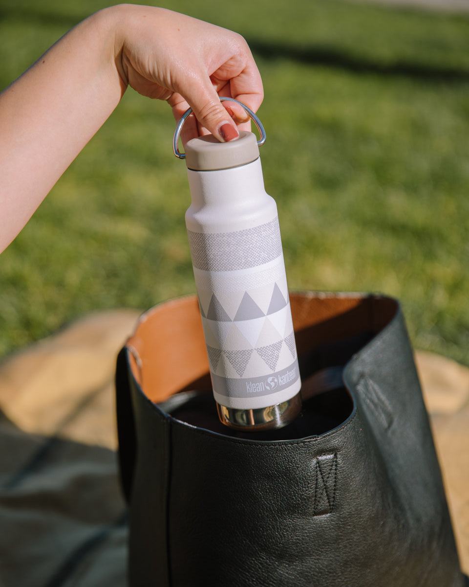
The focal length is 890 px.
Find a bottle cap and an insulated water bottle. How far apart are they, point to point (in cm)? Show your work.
Bottle cap: pixel (221, 152), depth ≈ 66.5 cm
Insulated water bottle: pixel (241, 282), depth ≈ 69.1 cm
Offset across the image ≈ 9.7 cm
Depth offset = 69.1 − 66.5 = 2.6 cm
Straight-line distance = √(offset across the image² + depth offset²) = √(9.7² + 2.6²) = 10.0 cm
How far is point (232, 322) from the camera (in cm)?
70.2
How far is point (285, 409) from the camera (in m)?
0.729
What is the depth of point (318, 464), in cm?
69.1
